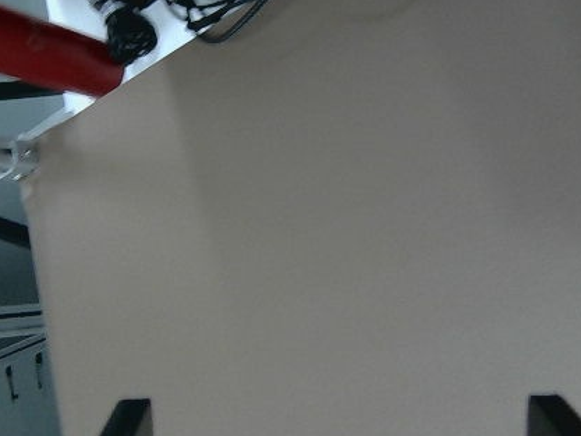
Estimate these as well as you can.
true distance the surface at x=474, y=61 to the surface at x=247, y=177:
22.1 centimeters.
the surface at x=240, y=230 or the surface at x=474, y=61 in front:
The surface at x=474, y=61.
the surface at x=369, y=10 camera distance:
51.4 centimeters.
nearest pick (the surface at x=305, y=20, the surface at x=82, y=389):
The surface at x=305, y=20.
the surface at x=77, y=146 range from camera:
71.3 centimeters.
the surface at x=247, y=177 depth value:
57.9 centimeters.
